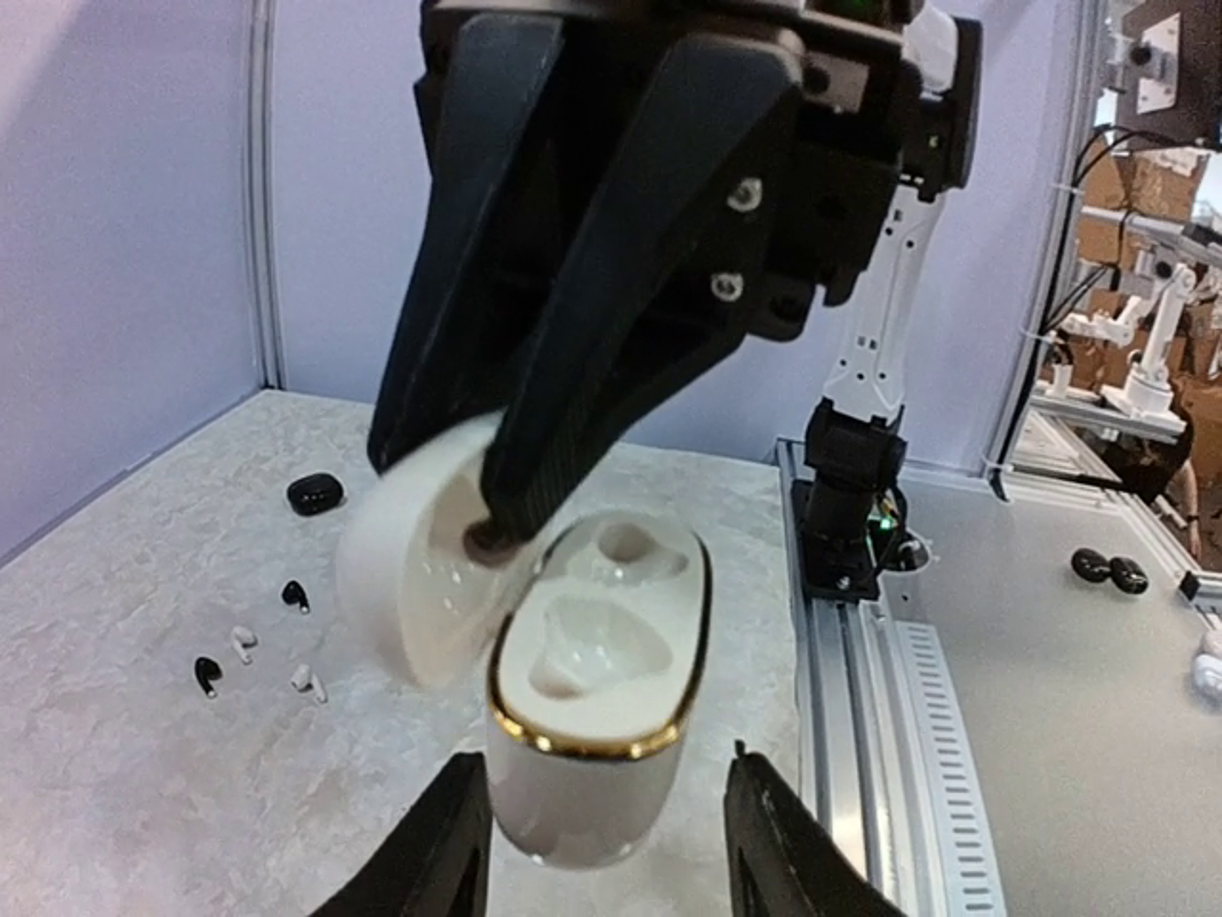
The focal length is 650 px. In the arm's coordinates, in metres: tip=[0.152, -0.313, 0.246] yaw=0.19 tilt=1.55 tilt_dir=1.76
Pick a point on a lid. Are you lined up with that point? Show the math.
Lid: at (430, 606)
Going straight down, the gripper lands at: (607, 786)
Gap right in the picture ≈ -0.023 m
Gap up in the picture ≈ -0.006 m (as if seen from straight overhead; perspective puts the point's pixel above the landing spot)
Picture right, in the arm's axes = (cos(yaw), sin(yaw)) = (cos(0.19), sin(0.19)) = (0.982, 0.189)
Picture up, in the arm's axes = (-sin(yaw), cos(yaw)) = (-0.189, 0.982)
Move = gap right × picture right + gap up × picture up = -0.023 × (0.982, 0.189) + (-0.006) × (-0.189, 0.982) = (-0.021, -0.010) m
Target = tip + move = (0.152, -0.313) + (-0.021, -0.010) = (0.131, -0.323) m
Length of the move = √((-0.021)² + (-0.010)²) = 0.023 m
Lined up (within 0.02 m)? 0.023 ≥ 0.02, so no
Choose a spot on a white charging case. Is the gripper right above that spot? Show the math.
White charging case: at (596, 612)
Going straight down, the gripper lands at: (607, 786)
Gap right in the picture ≈ -0.004 m
Gap up in the picture ≈ -0.001 m
Picture right, in the arm's axes = (cos(yaw), sin(yaw)) = (cos(0.19), sin(0.19)) = (0.982, 0.189)
Picture up, in the arm's axes = (-sin(yaw), cos(yaw)) = (-0.189, 0.982)
Move = gap right × picture right + gap up × picture up = -0.004 × (0.982, 0.189) + (-0.001) × (-0.189, 0.982) = (-0.004, -0.002) m
Target = tip + move = (0.152, -0.313) + (-0.004, -0.002) = (0.148, -0.315) m
Length of the move = √((-0.004)² + (-0.002)²) = 0.004 m
Lined up (within 0.02 m)? 0.004 < 0.02, so yes
